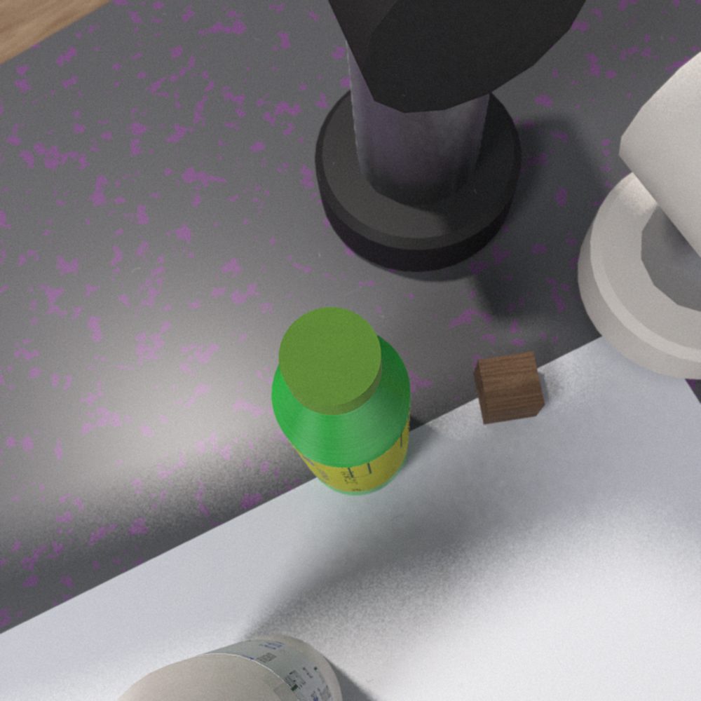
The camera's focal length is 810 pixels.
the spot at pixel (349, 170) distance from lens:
380 millimetres
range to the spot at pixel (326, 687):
306 millimetres
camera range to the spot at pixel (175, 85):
440 millimetres
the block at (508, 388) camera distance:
356 millimetres
